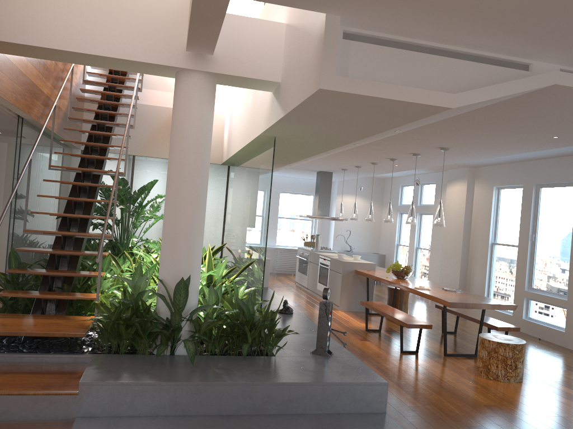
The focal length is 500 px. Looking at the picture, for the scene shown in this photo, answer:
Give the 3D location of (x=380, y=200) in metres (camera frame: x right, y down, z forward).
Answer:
(2.48, -0.38, 13.11)

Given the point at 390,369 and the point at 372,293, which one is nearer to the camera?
the point at 390,369

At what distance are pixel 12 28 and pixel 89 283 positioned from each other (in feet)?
7.85

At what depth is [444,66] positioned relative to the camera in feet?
10.6

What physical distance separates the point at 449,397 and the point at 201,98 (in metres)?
3.38

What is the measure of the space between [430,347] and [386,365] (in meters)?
1.25

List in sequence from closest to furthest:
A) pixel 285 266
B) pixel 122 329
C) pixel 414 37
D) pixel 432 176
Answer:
pixel 414 37
pixel 122 329
pixel 432 176
pixel 285 266

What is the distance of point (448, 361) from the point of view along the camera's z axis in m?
5.67

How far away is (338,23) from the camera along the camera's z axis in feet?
9.57

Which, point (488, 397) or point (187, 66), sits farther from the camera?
point (488, 397)

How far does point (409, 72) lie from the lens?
3.17m

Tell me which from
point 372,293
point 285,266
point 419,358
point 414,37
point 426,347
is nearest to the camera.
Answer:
point 414,37

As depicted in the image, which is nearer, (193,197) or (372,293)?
(193,197)

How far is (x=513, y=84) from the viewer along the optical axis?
10.5 feet

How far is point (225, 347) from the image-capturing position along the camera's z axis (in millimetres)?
4260

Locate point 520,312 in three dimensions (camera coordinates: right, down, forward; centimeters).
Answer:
(370, 155, 784)

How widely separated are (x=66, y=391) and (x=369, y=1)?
2917 millimetres

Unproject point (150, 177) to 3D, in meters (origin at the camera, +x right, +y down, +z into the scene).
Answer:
(-2.19, -0.60, 7.98)

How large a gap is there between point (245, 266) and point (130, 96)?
3.40 metres

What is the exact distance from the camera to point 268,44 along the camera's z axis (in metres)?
3.95

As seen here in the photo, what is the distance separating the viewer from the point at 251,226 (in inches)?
222

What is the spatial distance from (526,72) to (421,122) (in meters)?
0.84

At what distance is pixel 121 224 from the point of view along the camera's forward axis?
681 cm
